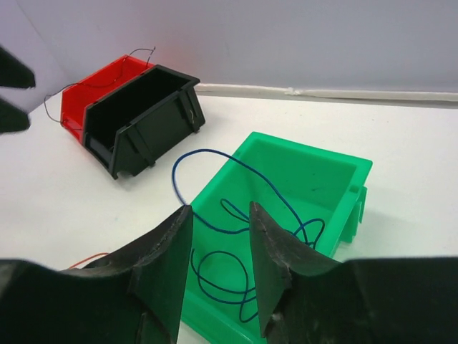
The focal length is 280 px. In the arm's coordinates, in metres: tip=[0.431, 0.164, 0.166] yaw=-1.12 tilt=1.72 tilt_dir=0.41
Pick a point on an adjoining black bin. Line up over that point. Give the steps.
Adjoining black bin: pixel (140, 120)
Going straight down, the gripper lands at: (264, 319)
Gap right in the image ≈ -0.130 m
Gap up in the image ≈ 0.230 m
Image right, in the arm's axes = (cos(yaw), sin(yaw)) = (cos(-1.12), sin(-1.12)) = (0.436, -0.900)
Image up, in the arm's axes = (-sin(yaw), cos(yaw)) = (0.900, 0.436)
Move = gap right * image right + gap up * image up = -0.130 * (0.436, -0.900) + 0.230 * (0.900, 0.436) = (0.150, 0.217) m
New position = tip + move = (0.431, 0.164) + (0.150, 0.217) = (0.581, 0.381) m
Distance to move = sqrt(0.150^2 + 0.217^2) = 0.264 m
Lined up before moving (within 0.02 m)? 0.264 >= 0.02, so no
